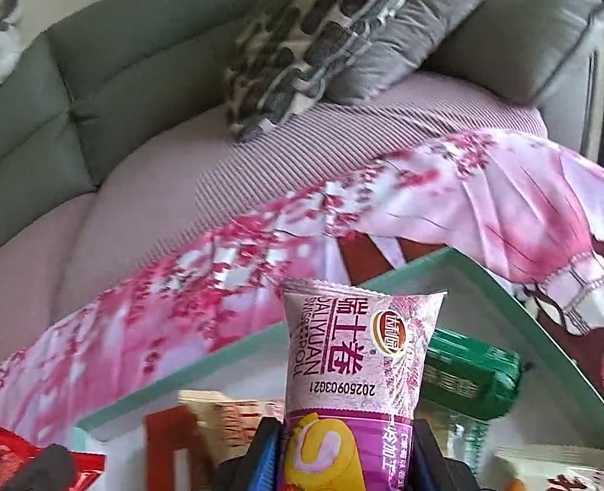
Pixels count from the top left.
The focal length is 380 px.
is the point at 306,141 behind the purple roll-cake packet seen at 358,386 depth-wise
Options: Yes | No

Yes

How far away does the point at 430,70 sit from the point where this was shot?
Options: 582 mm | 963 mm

582 mm

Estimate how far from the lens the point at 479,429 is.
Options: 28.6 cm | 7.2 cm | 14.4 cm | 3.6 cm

14.4 cm

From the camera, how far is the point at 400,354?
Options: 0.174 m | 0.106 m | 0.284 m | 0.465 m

0.106 m

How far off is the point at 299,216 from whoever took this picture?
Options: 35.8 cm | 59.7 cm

35.8 cm

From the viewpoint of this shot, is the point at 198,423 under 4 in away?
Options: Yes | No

No

